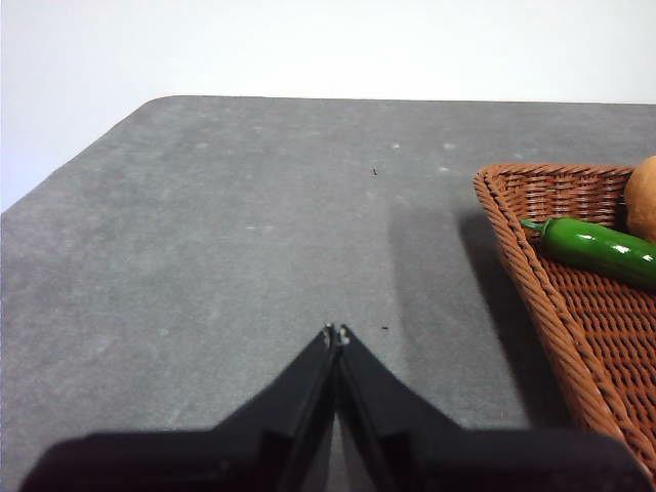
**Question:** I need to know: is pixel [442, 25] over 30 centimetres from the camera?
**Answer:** yep

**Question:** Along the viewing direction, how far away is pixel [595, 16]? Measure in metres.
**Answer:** 0.663 metres

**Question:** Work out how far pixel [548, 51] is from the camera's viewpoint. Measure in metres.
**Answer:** 0.691 metres

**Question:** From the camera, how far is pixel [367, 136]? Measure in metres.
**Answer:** 0.597 metres

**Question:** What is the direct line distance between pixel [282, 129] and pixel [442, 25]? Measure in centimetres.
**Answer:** 28.4 centimetres

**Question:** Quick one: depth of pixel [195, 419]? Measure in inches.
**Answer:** 9.5 inches

